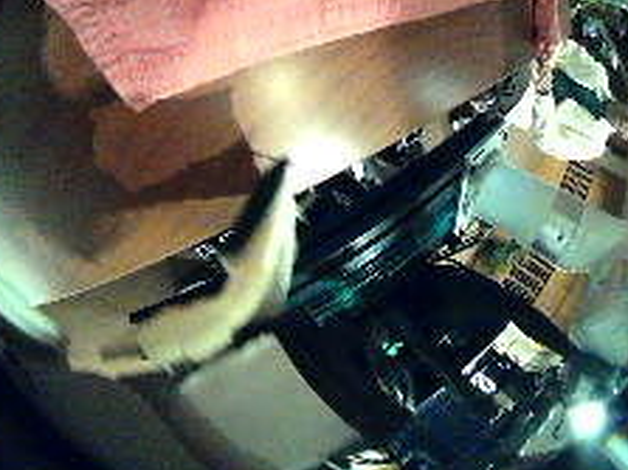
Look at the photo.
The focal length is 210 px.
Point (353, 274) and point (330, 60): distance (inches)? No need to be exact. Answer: About 9 inches
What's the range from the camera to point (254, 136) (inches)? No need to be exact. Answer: About 2 inches
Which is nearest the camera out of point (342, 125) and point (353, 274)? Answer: Point (342, 125)
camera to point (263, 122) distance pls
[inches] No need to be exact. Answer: About 2 inches
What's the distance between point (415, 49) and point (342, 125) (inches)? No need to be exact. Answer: About 2 inches
